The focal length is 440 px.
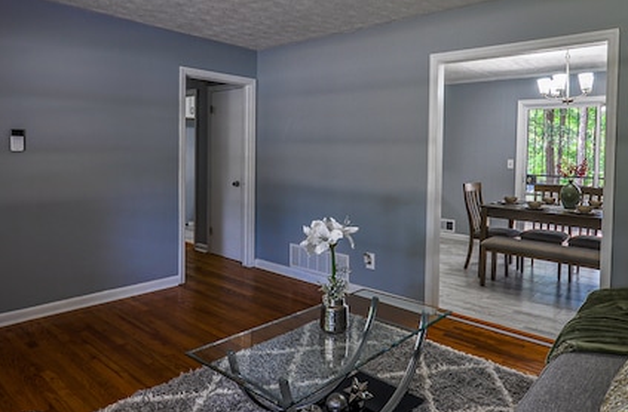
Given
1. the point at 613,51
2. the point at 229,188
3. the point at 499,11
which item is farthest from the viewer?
the point at 229,188

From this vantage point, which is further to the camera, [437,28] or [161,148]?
[161,148]

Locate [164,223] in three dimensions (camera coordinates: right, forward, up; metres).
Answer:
(-1.37, 4.17, -0.14)

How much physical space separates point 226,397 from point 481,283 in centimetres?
284

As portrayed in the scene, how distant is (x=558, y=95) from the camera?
17.1 ft

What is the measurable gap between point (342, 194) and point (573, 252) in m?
2.08

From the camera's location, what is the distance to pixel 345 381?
2.23m

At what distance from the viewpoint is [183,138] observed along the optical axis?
165 inches

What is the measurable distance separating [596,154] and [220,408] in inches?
219

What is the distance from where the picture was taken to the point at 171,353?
115 inches

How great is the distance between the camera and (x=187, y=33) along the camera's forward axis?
4.05 meters

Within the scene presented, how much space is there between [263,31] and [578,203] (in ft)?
11.1

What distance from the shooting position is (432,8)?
316 cm

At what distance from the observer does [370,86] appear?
3777 mm

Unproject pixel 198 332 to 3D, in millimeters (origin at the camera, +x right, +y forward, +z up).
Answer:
(-806, 3243, -884)

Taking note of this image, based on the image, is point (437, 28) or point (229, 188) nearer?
point (437, 28)

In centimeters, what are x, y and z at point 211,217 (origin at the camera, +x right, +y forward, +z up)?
(-124, 548, -12)

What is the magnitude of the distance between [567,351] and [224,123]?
164 inches

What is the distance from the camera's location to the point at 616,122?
2.51 metres

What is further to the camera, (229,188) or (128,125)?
(229,188)

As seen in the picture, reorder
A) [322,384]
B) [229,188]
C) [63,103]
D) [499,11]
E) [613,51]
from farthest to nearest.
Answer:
1. [229,188]
2. [63,103]
3. [499,11]
4. [613,51]
5. [322,384]

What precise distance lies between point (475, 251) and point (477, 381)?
3.53m

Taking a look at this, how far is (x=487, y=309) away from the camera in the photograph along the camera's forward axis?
3.59 metres
